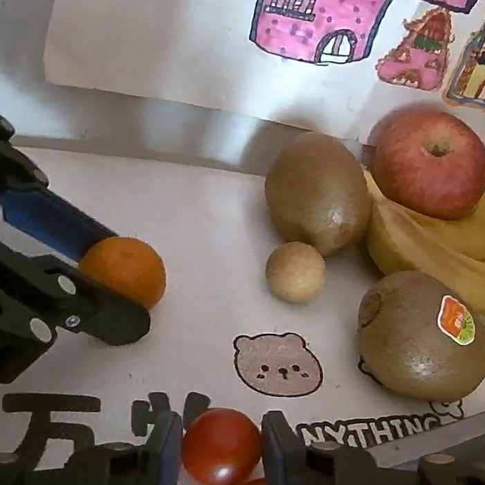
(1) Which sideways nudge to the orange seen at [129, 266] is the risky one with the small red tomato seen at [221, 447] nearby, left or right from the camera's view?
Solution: right
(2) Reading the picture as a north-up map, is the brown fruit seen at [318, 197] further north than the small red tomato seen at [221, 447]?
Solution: yes
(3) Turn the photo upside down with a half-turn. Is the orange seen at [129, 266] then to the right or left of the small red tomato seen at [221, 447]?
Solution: right
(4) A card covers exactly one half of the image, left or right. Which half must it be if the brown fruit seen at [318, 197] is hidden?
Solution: right
